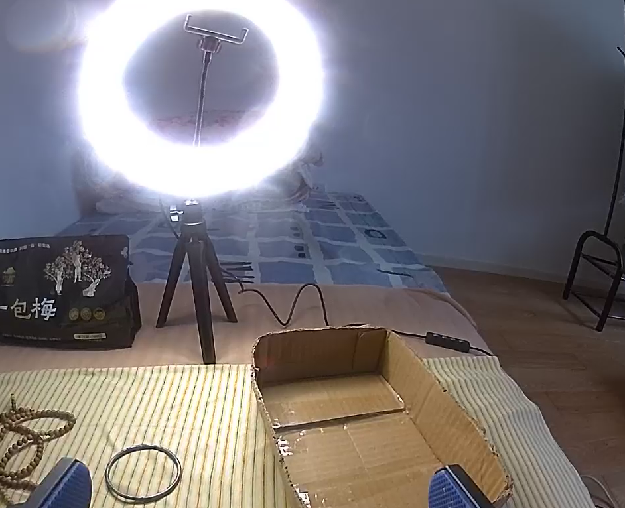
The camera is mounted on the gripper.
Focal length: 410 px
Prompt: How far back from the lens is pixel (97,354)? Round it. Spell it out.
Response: forty-seven centimetres

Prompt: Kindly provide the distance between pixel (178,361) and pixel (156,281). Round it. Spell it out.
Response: twenty-seven centimetres

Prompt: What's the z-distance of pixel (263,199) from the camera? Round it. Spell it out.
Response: one hundred thirty centimetres

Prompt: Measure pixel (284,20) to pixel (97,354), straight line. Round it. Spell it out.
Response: forty-eight centimetres

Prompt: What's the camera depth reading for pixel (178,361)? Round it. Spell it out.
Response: forty-eight centimetres

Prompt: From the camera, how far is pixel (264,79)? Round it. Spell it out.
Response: forty-four centimetres

